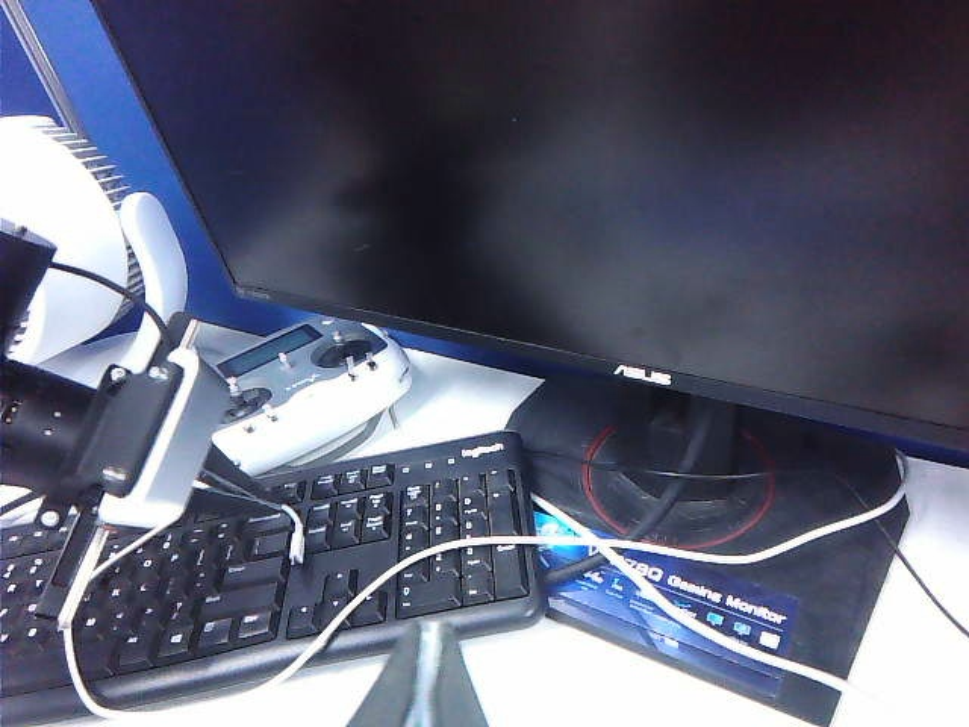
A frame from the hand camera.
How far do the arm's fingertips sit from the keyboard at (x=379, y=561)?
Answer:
Approximately 34.4 centimetres
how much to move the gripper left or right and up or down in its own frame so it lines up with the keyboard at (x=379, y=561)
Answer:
6.6 centimetres to the left, then 24.4 centimetres down
